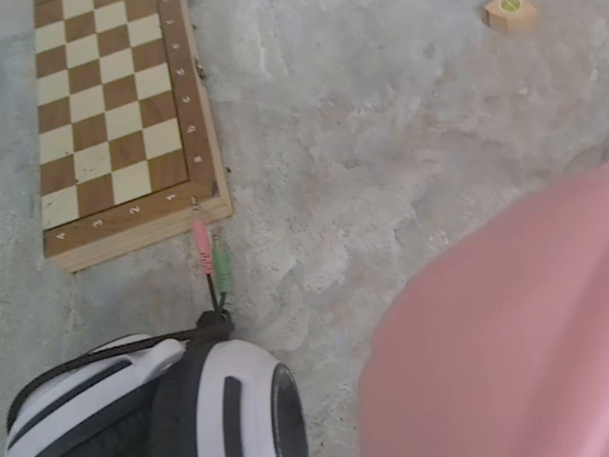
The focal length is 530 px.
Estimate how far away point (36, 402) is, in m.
0.250
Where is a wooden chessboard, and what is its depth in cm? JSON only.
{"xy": [131, 164], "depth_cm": 37.0}
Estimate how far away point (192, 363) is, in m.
0.254
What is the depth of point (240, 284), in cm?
36.0
